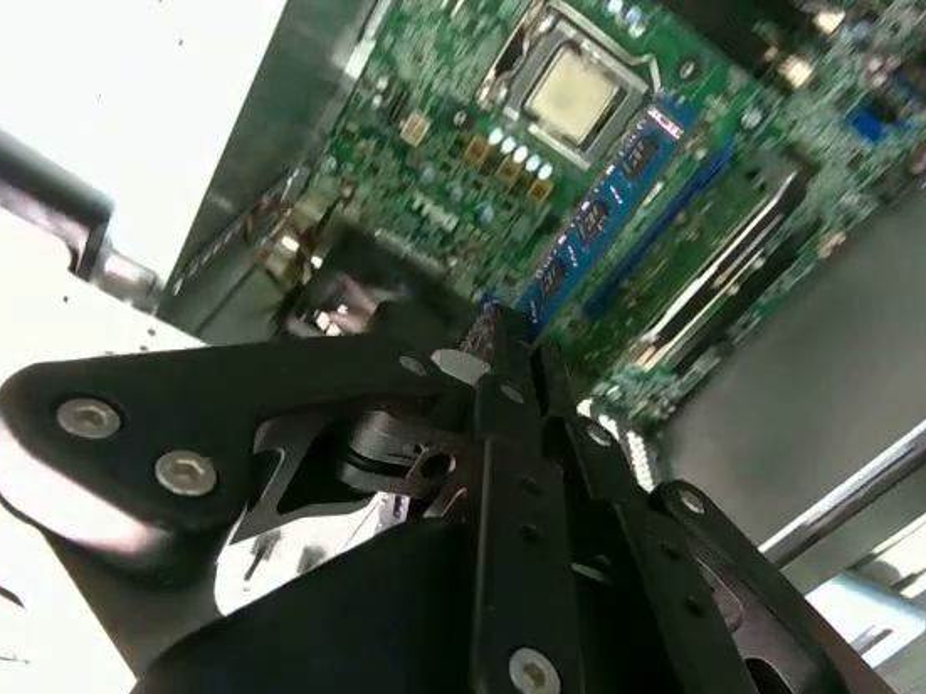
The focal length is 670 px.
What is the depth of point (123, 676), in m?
0.067
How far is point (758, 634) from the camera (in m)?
0.103
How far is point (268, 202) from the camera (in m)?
0.302
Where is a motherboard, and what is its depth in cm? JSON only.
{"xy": [597, 200], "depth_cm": 15.4}
